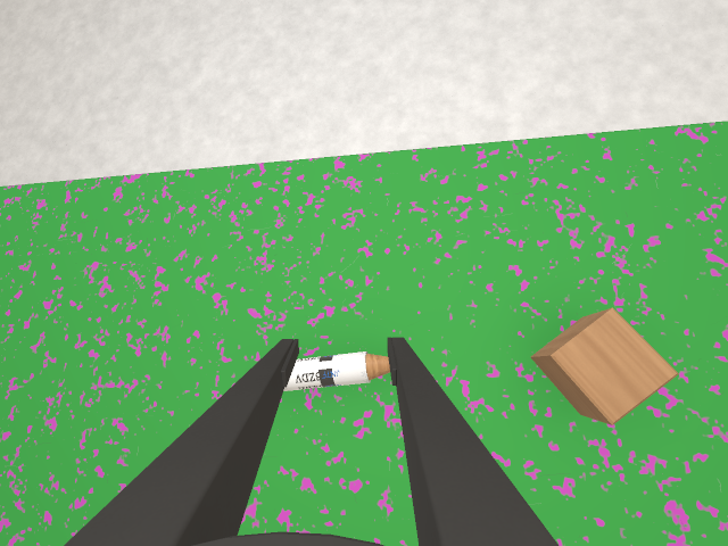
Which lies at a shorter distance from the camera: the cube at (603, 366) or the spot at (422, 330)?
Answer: It looks like the cube at (603, 366) is nearer.
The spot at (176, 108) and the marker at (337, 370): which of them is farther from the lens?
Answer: That would be the spot at (176, 108).
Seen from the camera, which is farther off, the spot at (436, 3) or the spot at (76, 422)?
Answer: The spot at (436, 3) is deeper.
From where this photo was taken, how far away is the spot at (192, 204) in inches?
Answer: Estimated at 11.2 inches.
